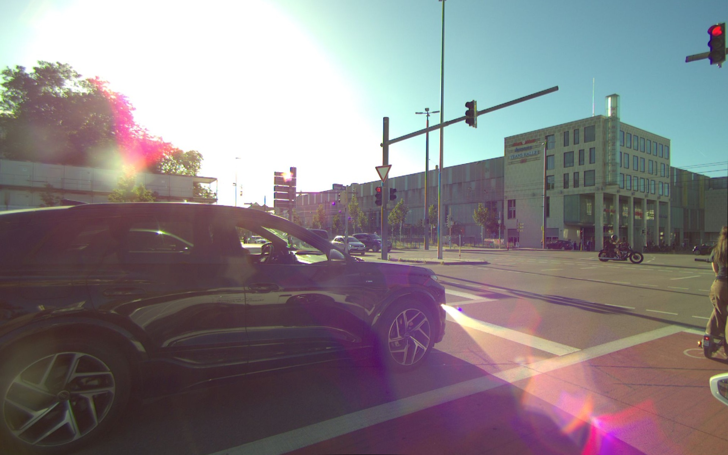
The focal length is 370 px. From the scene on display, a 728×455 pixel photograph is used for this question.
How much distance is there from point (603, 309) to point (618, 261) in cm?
1555

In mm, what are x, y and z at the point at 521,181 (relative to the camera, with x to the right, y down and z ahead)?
(29377, -8938, 70652)

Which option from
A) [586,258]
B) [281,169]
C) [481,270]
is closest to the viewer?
[481,270]

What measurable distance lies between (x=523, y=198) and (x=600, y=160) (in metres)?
13.8

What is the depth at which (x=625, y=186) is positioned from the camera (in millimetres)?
65171

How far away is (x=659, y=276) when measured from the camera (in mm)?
13002

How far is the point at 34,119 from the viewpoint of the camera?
148 feet

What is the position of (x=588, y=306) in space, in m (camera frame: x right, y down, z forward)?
(4.36, 1.45, 7.36)

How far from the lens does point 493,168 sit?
2993 inches

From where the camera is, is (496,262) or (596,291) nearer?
(596,291)

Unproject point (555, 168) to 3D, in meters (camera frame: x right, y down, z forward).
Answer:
(33.13, -10.43, 65.53)

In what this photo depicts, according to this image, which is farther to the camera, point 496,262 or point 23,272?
point 496,262

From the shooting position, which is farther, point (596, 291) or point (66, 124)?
point (66, 124)

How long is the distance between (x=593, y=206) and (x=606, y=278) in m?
56.5

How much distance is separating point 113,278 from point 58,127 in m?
58.7

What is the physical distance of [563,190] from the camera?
64.4 m

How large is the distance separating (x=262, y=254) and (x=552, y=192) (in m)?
70.4

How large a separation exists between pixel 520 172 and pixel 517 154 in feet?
11.1

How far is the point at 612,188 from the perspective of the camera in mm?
62662

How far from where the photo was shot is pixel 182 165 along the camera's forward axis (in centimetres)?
6600

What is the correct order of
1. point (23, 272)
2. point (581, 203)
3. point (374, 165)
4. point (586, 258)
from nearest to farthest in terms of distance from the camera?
1. point (23, 272)
2. point (374, 165)
3. point (586, 258)
4. point (581, 203)

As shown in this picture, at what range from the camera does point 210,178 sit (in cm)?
4979

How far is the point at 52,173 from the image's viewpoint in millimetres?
38810
